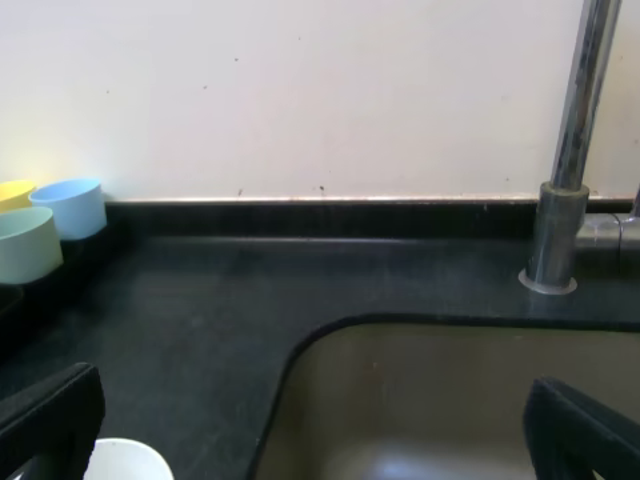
How far is the faucet near (567,174) from me, looking through this camera?
about 0.349 meters

How far is the surface at (163,198) from me, looking through this camera?
about 0.528 meters

How far is the surface at (370,291) from me, looking through this camera?
about 0.407 meters

How far is the surface at (395,276) from me, looking through this camera?
about 0.425 meters

How far is the surface at (410,362) from me, looking through this camera?
about 0.337 meters

How far is the surface at (324,330) from me, looking through this camera?
about 0.366 meters

